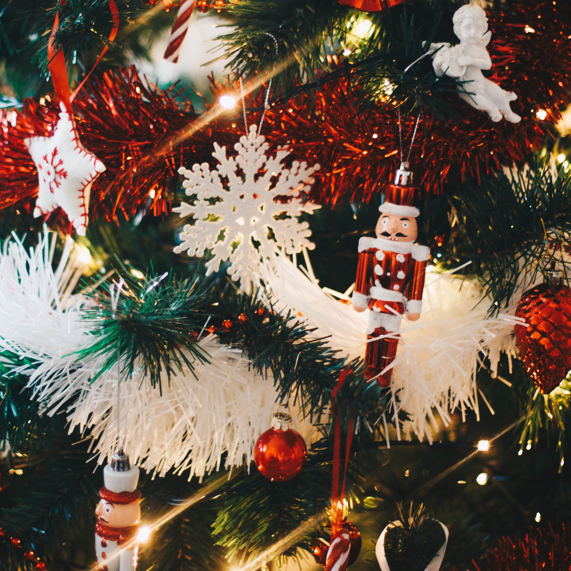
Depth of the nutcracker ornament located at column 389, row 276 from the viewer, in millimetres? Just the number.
550
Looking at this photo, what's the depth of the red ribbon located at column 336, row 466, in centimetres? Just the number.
56.5
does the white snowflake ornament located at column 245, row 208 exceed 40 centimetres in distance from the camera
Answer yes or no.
Yes.
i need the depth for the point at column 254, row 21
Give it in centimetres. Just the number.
60.1
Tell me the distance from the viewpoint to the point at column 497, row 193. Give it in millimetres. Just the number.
589
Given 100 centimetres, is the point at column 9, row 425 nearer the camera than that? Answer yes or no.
Yes.
